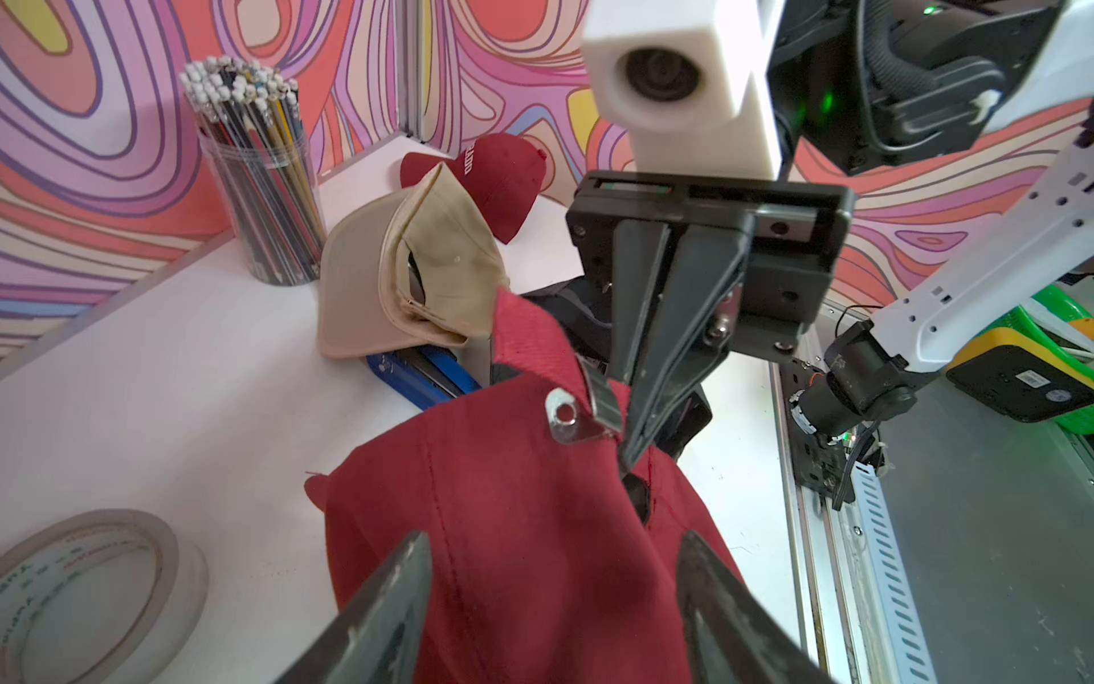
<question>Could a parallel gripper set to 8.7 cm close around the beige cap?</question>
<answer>Nope</answer>
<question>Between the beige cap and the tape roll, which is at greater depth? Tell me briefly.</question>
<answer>The beige cap is farther.</answer>
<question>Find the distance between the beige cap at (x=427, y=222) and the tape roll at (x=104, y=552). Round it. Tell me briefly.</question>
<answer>~35 cm</answer>
